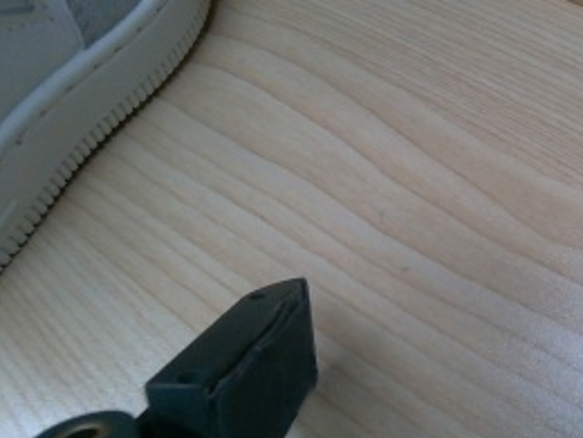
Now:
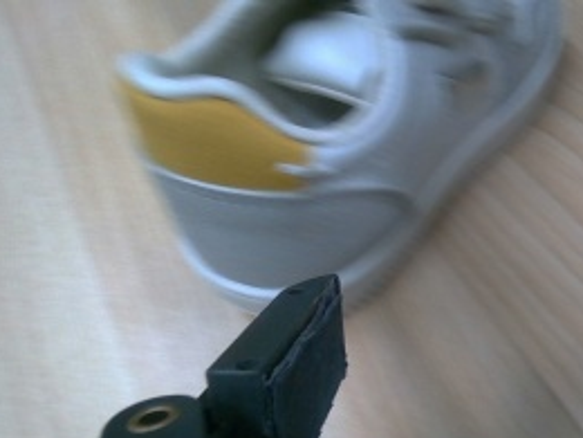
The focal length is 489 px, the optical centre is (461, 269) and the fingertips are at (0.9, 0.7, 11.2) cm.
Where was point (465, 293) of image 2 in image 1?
[107, 265]
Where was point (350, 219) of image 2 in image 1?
out of view
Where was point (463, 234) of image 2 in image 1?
[103, 201]
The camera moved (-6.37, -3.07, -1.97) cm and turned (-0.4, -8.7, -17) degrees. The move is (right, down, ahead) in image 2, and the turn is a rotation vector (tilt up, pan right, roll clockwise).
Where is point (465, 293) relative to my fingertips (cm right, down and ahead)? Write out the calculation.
In image 1: (107, 265)
Lens distortion: small
Without the rotation = (107, 265) rotated by (0.4, 8.7, 17) degrees = (224, 178)
Shift in x = 224 - 465 = -241 px
Pixels from centre = 224 - 461 = -237 px
Depth = (focal length * move right - pixels from centre * move ahead) / shift = (489 * (-6.37) - (-237) * (-1.97)) / (-241) = (-3114.93 - 466.89) / (-241) = -3581.82 / (-241) = 14.9 cm
Right of the camera = (x - centre x) * depth / focal length = (465 - 461) * 14.9 / 489 = 0.1 cm
Down from the camera = (y - centre y) * depth / focal length = (293 - 269) * 14.9 / 489 = 0.7 cm
From the fingertips = (right, down, depth) - fingertips = (0.1, 0.7, 14.9) - (0.9, 0.7, 11.2) = (-0.8, 0.0, 3.7) cm
Between the fingers? no
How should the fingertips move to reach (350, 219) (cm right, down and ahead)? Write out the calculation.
In image 1: out of view, so can't triangulate
Depth by eye ≈ 13.4 cm
Right of the camera = (x - centre x) * depth / focal length = (350 - 461) * 13.4 / 489 = -3.0 cm
Down from the camera = (y - centre y) * depth / focal length = (219 - 269) * 13.4 / 489 = -1.4 cm
From the fingertips = (right, down, depth) - fingertips = (-3.0, -1.4, 13.4) - (0.9, 0.7, 11.2) = (-3.9, -2.1, 2.2) cm
Between the fingers? no
